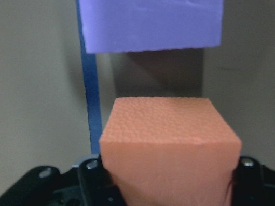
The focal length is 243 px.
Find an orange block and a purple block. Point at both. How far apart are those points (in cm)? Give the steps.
Orange block: pixel (170, 143), depth ≈ 9.5 cm
Purple block: pixel (149, 4), depth ≈ 9.6 cm
Offset in the image plane ≈ 5.5 cm
Depth offset = 9.6 − 9.5 = 0.1 cm
Total distance = √(offset in the image plane² + depth offset²) = √(5.5² + 0.1²) = 5.5 cm
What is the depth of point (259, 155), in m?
0.187
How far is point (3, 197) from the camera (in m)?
0.088
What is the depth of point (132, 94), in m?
0.174
